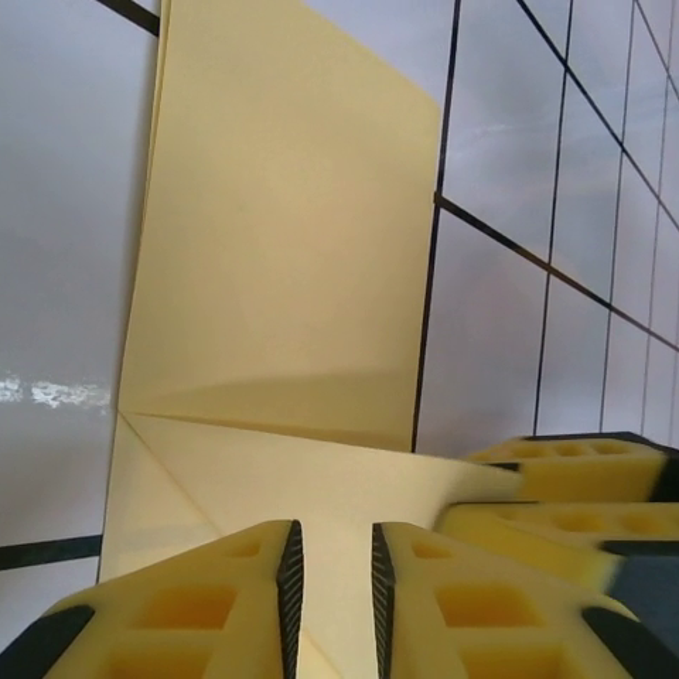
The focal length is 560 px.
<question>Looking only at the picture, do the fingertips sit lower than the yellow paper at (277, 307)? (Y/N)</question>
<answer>Y.</answer>
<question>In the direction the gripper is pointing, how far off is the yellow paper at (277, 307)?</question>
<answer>5.6 cm.</answer>
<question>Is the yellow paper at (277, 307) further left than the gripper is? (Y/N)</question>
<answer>Y.</answer>
